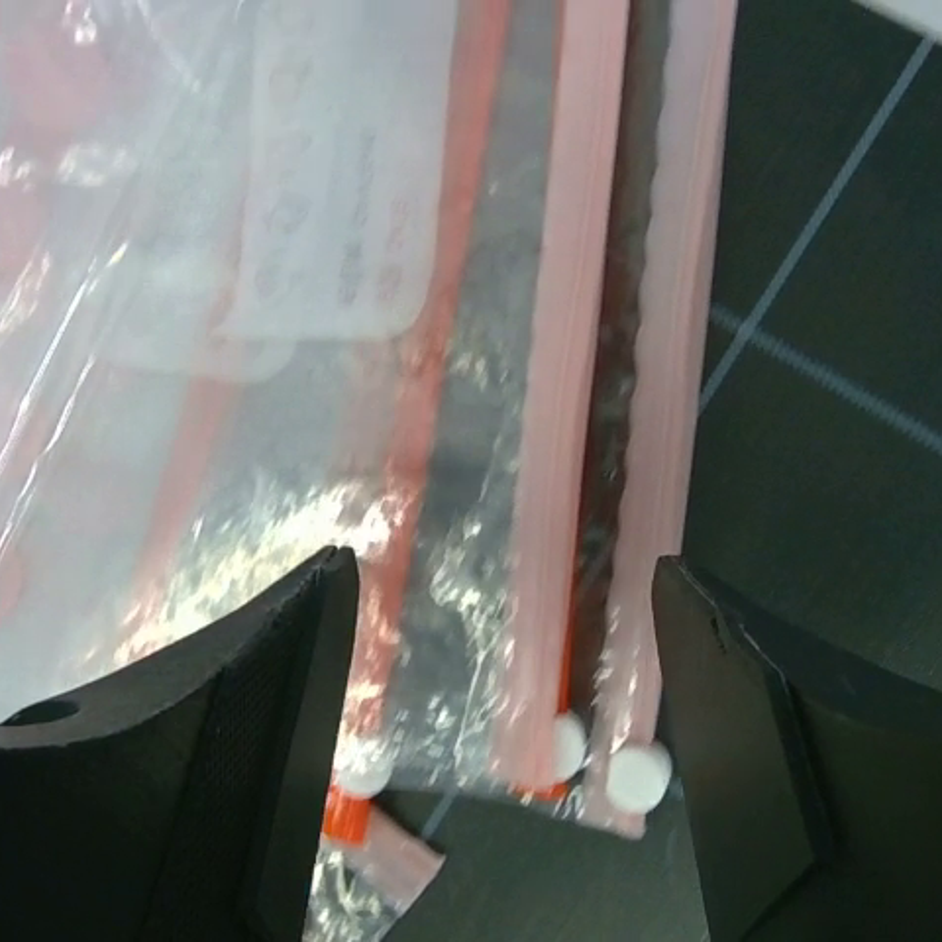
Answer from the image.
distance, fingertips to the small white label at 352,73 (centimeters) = 13.5
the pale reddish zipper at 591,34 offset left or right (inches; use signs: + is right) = 0.8
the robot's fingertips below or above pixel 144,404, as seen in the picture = below
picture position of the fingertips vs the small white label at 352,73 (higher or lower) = lower
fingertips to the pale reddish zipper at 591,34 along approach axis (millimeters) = 121
